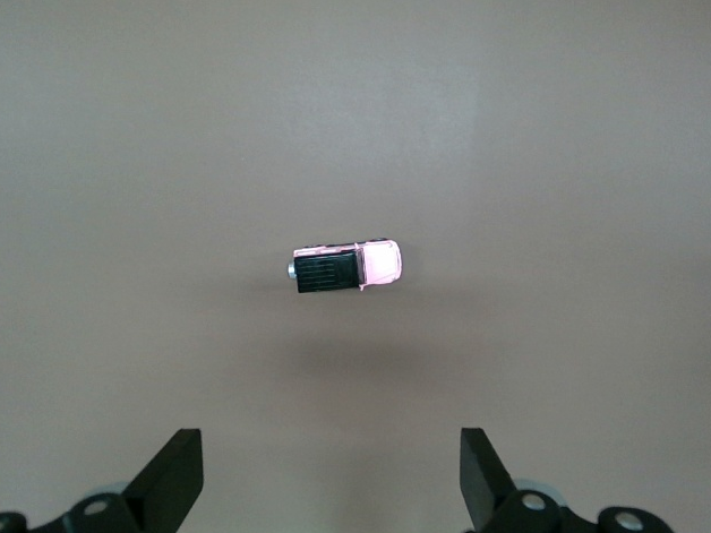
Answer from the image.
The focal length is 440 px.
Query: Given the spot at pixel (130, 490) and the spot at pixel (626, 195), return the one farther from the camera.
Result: The spot at pixel (626, 195)
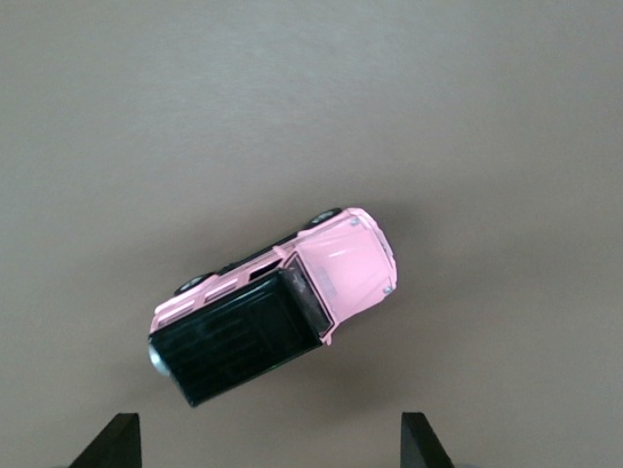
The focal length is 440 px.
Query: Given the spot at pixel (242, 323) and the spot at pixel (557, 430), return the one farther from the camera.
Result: The spot at pixel (557, 430)
